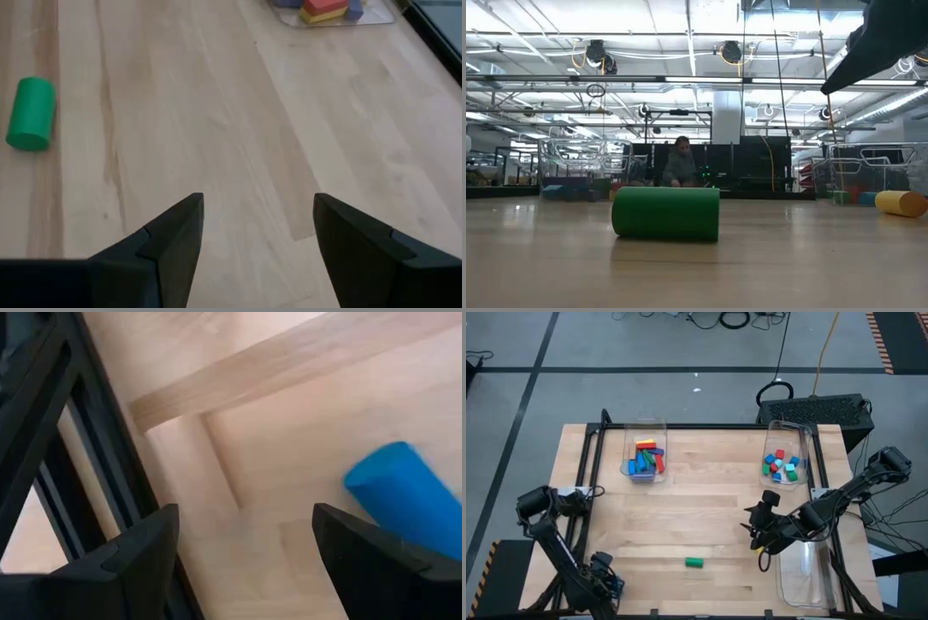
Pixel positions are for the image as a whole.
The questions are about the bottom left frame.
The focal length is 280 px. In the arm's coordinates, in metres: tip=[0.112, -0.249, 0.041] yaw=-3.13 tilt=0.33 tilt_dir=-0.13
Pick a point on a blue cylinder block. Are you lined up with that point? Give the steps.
Blue cylinder block: at (412, 510)
Where the gripper would land: (266, 474)
Error right in the picture ≈ 0.066 m
Error up in the picture ≈ -0.001 m
Picture right, in the arm's axes = (cos(yaw), sin(yaw)) = (cos(-3.13), sin(-3.13)) = (-1.000, -0.012)
Picture up, in the arm's axes = (-sin(yaw), cos(yaw)) = (0.012, -1.000)
Move = error right * picture right + error up * picture up = 0.066 * (-1.000, -0.012) + (-0.001) * (0.012, -1.000) = (-0.066, 0.000) m
New position = tip + move = (0.112, -0.249) + (-0.066, 0.000) = (0.046, -0.249) m
Distance to move = sqrt((-0.066)^2 + 0.000^2) = 0.066 m
Lined up (within 0.02 m)? 0.066 >= 0.02, so no
